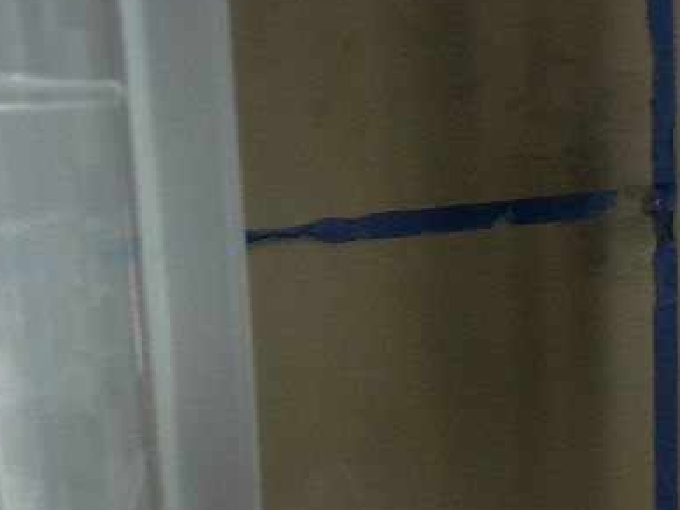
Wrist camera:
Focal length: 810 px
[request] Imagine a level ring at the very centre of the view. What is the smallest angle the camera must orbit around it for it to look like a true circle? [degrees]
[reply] Around 10°
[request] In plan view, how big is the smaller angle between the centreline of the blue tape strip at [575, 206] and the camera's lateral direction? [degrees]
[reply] Around 5°
